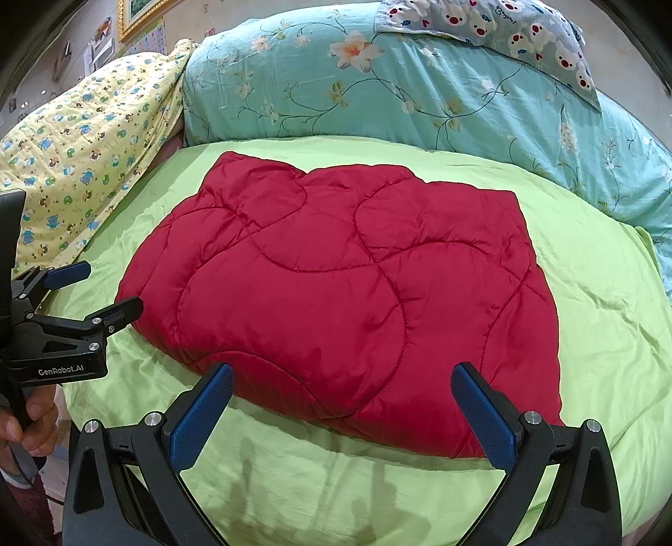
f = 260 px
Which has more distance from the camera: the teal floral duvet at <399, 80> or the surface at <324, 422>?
The teal floral duvet at <399, 80> is further away.
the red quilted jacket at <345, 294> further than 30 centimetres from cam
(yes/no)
No
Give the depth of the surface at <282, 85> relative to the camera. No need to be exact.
I'd estimate 44 centimetres.
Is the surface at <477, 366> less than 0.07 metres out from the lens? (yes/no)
No
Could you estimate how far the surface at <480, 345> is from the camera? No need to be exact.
16 centimetres, roughly.
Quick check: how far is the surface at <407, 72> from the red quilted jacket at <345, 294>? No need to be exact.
Straight line: 48 centimetres.
